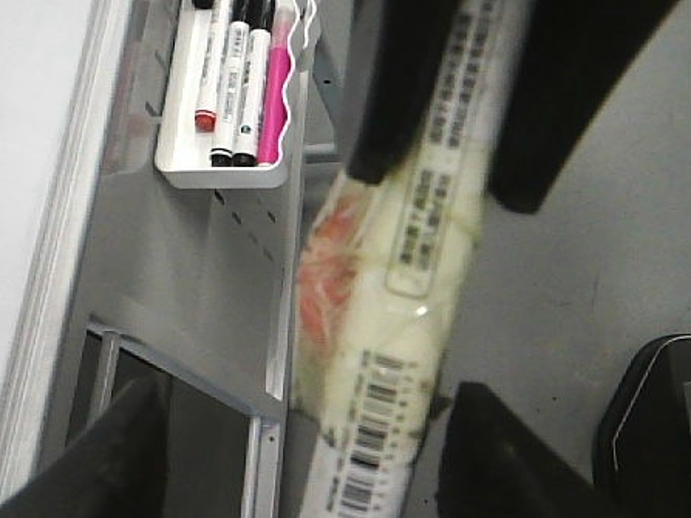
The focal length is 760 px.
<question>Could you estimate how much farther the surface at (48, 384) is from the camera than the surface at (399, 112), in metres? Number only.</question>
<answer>0.201</answer>
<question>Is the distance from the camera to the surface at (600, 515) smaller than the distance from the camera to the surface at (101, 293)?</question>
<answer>yes</answer>
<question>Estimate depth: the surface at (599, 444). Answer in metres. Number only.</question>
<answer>0.984</answer>
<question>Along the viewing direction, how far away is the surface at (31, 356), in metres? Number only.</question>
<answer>0.294</answer>
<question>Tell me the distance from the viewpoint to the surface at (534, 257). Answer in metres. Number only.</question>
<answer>1.129</answer>
